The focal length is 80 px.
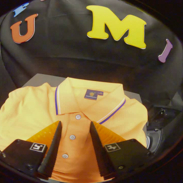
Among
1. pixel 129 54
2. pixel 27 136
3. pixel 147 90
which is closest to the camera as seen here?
pixel 27 136

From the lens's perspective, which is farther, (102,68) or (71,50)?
(102,68)

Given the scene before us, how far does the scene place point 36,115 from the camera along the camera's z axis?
0.383 feet

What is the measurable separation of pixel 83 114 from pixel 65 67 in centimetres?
49.8

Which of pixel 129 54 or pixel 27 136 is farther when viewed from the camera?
pixel 129 54

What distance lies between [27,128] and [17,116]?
40 mm

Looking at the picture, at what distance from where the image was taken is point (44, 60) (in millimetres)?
481

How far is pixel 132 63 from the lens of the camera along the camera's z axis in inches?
19.58

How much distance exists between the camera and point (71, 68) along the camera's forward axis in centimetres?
54.6

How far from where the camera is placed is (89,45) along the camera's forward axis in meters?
0.410

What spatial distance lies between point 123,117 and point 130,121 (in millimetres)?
20

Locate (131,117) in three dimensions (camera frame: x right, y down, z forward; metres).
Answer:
(0.081, 0.057, 0.142)

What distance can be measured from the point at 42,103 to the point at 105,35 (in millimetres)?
473

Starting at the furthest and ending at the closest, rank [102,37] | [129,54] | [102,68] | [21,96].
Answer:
[102,68] → [129,54] → [102,37] → [21,96]

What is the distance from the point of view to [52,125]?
0.341 ft

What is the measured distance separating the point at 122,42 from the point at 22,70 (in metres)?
0.856

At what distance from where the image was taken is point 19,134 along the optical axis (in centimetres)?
7.5

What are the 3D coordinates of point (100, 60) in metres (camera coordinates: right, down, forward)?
(0.063, -0.228, 0.495)

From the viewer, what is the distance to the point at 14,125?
0.083m

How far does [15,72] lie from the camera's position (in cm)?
53.5

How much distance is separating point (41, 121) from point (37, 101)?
0.051 metres

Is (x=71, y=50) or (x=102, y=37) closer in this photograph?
(x=102, y=37)

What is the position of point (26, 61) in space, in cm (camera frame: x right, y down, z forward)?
(-52.7, -30.1, 46.8)
